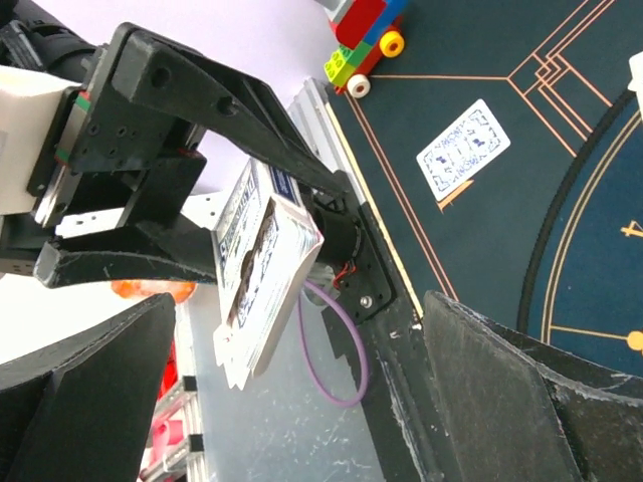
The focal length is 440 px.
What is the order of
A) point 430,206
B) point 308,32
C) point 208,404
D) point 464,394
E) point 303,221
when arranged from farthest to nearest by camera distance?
point 208,404, point 308,32, point 430,206, point 303,221, point 464,394

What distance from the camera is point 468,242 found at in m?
0.417

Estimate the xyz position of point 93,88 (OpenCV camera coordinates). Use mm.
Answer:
(-84, -56, 156)

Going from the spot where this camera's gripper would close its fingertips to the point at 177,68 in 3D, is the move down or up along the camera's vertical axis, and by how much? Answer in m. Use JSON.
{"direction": "up", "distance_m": 0.092}

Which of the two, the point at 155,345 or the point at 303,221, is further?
the point at 303,221

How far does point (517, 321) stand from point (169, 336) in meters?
0.311

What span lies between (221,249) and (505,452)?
0.538 feet

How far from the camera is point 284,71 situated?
2.175ft

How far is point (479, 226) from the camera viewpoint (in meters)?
0.412

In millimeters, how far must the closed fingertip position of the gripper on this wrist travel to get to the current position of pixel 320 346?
416

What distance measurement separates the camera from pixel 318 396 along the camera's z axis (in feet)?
1.759

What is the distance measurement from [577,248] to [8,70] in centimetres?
36.7

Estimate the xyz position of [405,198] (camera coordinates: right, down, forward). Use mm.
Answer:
(93, -47, 491)

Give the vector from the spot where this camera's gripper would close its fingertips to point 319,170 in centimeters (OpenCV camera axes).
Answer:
(0.9, -6.3, 7.1)

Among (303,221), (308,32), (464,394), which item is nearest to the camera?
(464,394)

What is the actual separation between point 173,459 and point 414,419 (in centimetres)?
57.7

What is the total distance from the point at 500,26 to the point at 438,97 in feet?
0.281

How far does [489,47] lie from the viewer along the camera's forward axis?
1.437 feet

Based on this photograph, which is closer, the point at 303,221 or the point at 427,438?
the point at 303,221

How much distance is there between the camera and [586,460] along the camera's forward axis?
6.6cm

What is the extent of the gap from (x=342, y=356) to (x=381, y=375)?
0.210 ft

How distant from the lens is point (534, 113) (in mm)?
389

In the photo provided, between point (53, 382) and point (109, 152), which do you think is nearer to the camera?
point (53, 382)

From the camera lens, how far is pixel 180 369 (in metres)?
0.839

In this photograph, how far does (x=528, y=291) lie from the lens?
36.3cm

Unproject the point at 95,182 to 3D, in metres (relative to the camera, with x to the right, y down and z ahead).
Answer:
(-0.101, -0.026, 0.190)

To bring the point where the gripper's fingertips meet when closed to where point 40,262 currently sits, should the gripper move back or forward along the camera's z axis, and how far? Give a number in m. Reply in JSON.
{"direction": "forward", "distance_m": 0.030}
